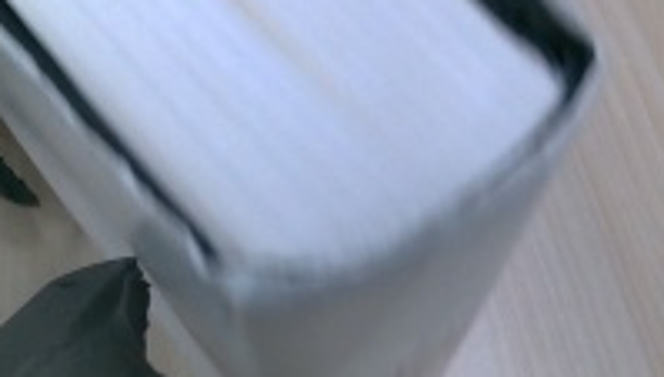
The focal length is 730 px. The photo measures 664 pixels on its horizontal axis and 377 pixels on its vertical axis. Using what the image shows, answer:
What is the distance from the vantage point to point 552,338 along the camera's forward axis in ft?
0.874

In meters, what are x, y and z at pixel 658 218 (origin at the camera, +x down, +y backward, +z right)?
(0.012, -0.291, 0.133)

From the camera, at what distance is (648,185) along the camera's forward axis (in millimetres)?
299

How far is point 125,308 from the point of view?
0.287 feet

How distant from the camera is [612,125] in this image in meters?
0.313

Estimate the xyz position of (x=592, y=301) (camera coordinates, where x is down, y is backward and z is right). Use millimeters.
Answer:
(44, -274, 100)

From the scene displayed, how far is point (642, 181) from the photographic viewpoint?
0.300 metres

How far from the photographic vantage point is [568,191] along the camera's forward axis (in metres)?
0.297

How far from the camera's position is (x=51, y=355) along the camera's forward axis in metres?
0.071

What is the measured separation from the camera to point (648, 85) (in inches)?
12.75

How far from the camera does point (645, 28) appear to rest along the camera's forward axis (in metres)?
0.340

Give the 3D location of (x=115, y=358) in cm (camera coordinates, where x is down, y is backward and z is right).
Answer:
(2.0, -8.4, -2.5)
